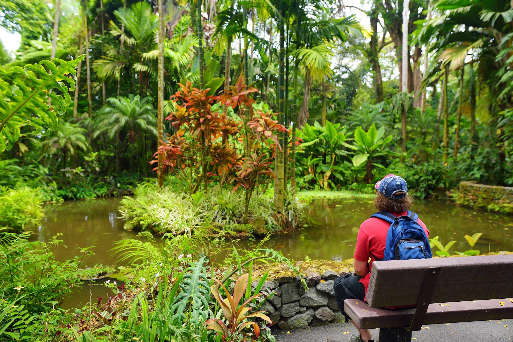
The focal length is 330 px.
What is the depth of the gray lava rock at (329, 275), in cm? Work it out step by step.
Opposite edges: (321, 275), (339, 275)
Real size ≈ 17.1 cm
Apparent size = 339 - 321 = 18 px
Depth = focal length * real size / apparent size = 330 * 17.1 / 18 = 313.5 cm
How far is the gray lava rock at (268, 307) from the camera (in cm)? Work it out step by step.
Opposite edges: (264, 302), (274, 312)
Real size ≈ 12.2 cm
Apparent size = sqrt((274 - 264)^2 + (312 - 302)^2) = 14 px
Depth = focal length * real size / apparent size = 330 * 12.2 / 14 = 287.6 cm
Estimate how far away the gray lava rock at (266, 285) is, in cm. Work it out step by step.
Opposite edges: (251, 286), (278, 284)
Real size ≈ 24.4 cm
Apparent size = sqrt((278 - 251)^2 + (286 - 284)^2) = 27 px
Depth = focal length * real size / apparent size = 330 * 24.4 / 27 = 298.2 cm
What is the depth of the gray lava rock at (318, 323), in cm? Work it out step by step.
Opposite edges: (308, 324), (329, 324)
Real size ≈ 19.6 cm
Apparent size = 329 - 308 = 21 px
Depth = focal length * real size / apparent size = 330 * 19.6 / 21 = 308.0 cm
